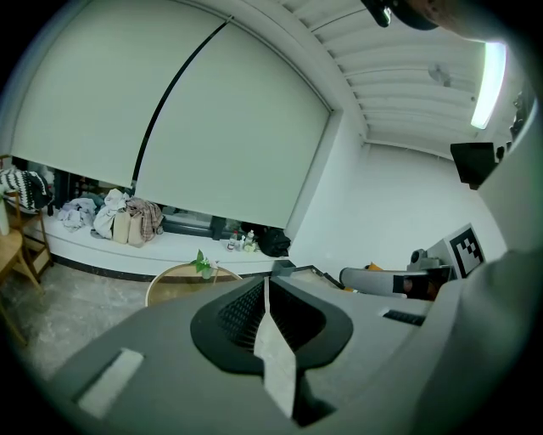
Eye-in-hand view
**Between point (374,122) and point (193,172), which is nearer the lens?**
Point (193,172)

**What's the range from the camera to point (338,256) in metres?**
About 2.13 m

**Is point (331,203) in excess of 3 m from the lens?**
No

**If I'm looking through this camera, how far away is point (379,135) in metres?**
About 1.71 m

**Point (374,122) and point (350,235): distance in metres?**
About 2.07 m

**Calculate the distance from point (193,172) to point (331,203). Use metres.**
About 1.88 m

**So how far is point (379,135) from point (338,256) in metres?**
About 2.38 m

